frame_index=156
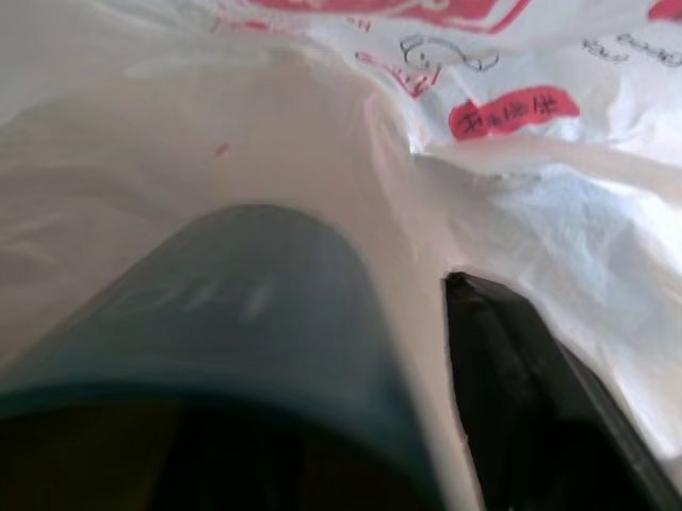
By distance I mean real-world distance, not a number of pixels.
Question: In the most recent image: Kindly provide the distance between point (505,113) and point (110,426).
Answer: 21.9 centimetres

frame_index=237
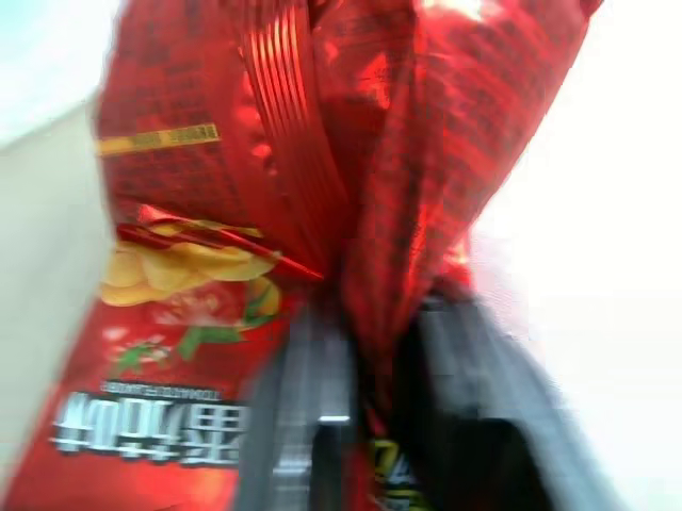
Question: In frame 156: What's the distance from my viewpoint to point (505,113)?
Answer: 21.6 centimetres

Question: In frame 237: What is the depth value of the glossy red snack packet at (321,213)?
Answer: 8.2 centimetres

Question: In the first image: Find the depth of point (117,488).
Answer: 6.0 centimetres

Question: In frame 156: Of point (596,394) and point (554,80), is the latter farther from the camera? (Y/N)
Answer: Y

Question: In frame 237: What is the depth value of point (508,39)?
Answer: 5.8 centimetres

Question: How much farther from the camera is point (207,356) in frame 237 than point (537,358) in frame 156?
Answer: 3.1 centimetres

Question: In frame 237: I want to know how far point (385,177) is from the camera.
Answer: 6.2 centimetres

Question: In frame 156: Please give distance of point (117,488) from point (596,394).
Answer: 7.1 centimetres

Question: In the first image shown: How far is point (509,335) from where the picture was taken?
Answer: 6.8 centimetres

